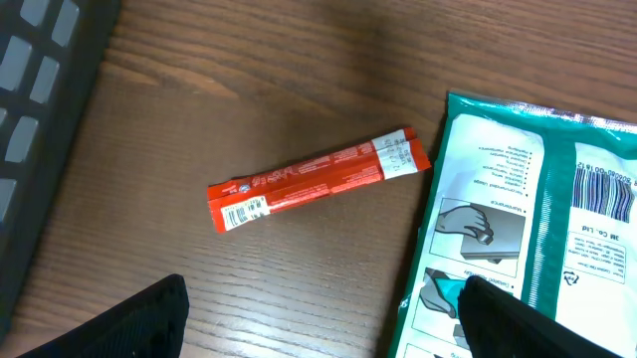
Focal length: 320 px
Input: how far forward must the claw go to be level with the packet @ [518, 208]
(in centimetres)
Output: 10.3
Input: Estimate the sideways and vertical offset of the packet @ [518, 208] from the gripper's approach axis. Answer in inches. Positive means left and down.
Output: -4.9, 1.3
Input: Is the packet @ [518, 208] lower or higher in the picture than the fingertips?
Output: higher
